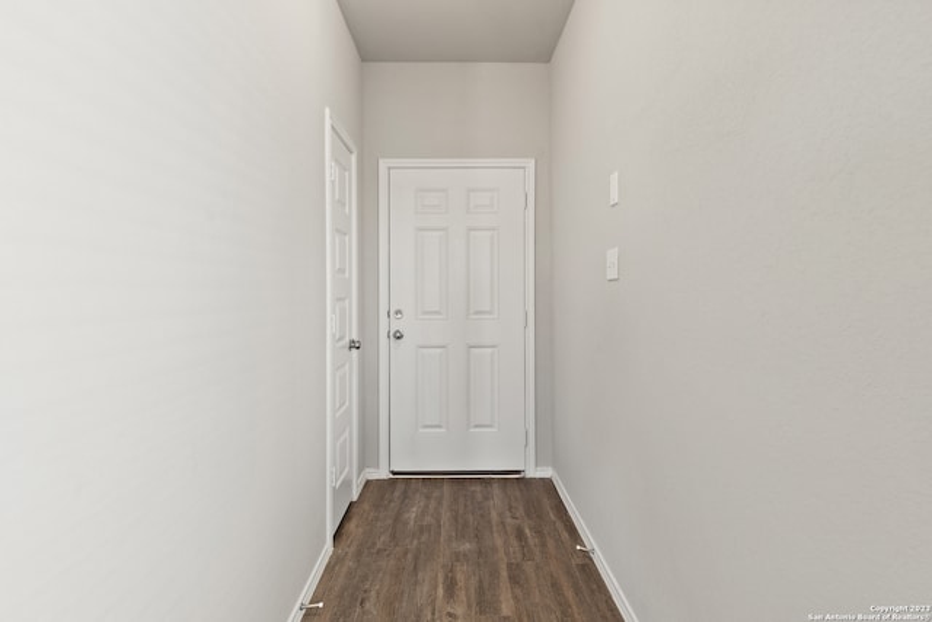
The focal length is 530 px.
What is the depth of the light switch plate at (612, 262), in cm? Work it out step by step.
Edge pixels: (612, 248), (612, 280)
Actual size: about 12.6 cm
Size in the image = 280 - 248 = 32 px
Depth = focal length * actual size / size in the image = 530 * 12.6 / 32 = 208.7 cm
